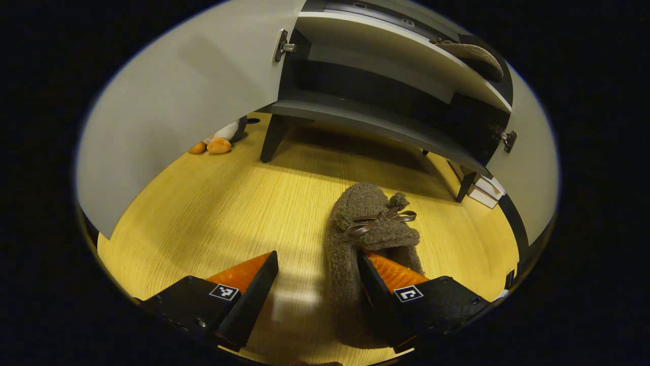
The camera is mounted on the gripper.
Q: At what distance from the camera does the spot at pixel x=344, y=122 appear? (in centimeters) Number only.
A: 19.6
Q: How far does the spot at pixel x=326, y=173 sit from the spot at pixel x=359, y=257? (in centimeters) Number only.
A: 18.0
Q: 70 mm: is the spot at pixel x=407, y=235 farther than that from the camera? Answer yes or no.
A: Yes.
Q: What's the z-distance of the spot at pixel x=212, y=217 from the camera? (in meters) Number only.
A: 0.167
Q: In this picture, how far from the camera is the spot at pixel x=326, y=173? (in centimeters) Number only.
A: 28.1
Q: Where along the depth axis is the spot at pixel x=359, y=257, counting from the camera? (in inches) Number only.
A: 5.2
